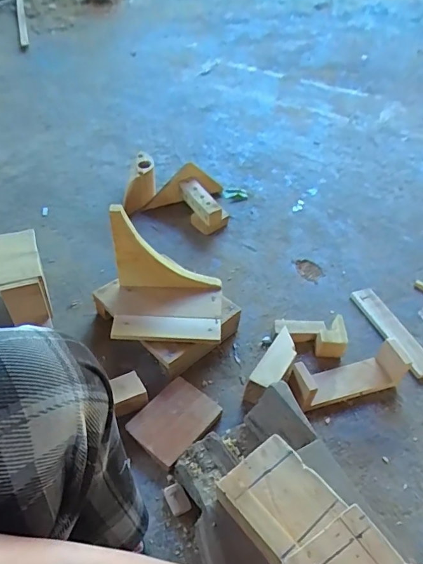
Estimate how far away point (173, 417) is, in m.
0.745
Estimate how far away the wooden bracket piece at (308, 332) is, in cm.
87.9
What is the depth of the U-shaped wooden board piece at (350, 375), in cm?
79.9
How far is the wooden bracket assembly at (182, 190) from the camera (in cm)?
114.0
